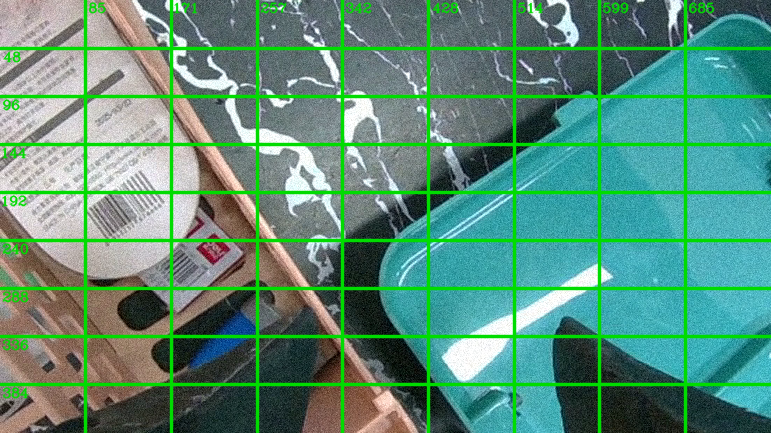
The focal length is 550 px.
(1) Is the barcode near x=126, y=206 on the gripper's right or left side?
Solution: Left.
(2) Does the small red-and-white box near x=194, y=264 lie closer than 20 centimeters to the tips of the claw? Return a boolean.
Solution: True
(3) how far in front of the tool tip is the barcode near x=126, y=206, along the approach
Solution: About 6.1 centimeters.
